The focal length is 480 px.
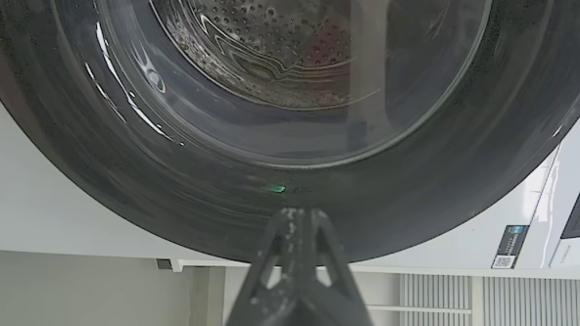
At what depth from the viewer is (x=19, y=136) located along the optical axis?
20.07 inches

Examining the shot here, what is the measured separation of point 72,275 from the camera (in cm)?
98.4

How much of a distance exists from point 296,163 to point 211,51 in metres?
0.14

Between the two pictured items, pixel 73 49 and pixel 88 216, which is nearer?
pixel 73 49

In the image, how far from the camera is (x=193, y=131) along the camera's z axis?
469 millimetres

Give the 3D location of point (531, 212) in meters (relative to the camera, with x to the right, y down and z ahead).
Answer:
(0.264, 0.054, 0.509)

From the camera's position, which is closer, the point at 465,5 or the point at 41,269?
the point at 465,5

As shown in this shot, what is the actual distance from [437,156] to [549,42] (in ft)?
0.42

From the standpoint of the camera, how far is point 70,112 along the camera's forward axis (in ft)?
1.42

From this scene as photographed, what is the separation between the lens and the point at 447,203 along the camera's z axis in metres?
0.44

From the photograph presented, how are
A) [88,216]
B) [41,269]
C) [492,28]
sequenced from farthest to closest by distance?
[41,269] → [88,216] → [492,28]

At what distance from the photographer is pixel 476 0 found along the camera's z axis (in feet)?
1.24

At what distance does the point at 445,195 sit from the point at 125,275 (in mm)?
1016

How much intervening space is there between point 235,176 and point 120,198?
4.44 inches

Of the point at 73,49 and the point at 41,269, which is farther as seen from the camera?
the point at 41,269

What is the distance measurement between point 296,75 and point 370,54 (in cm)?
7.8

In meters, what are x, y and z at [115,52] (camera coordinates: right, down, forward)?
(-0.152, -0.096, 0.427)

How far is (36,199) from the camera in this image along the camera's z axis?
0.56 m

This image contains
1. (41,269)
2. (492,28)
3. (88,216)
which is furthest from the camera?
(41,269)

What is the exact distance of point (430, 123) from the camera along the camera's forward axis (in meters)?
0.43

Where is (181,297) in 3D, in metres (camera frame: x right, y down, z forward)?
(-0.379, 0.470, 1.662)

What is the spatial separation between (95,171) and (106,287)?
0.77 meters

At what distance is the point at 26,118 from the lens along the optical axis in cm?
43.3
